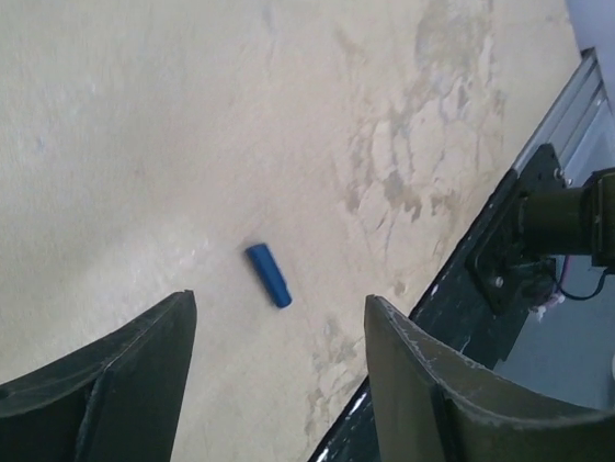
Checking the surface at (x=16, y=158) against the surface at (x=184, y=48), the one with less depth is the surface at (x=16, y=158).
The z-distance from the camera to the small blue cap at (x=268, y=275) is twenty-seven centimetres.
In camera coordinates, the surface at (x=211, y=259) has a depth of twenty-six centimetres.
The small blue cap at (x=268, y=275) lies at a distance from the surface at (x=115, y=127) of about eleven centimetres.
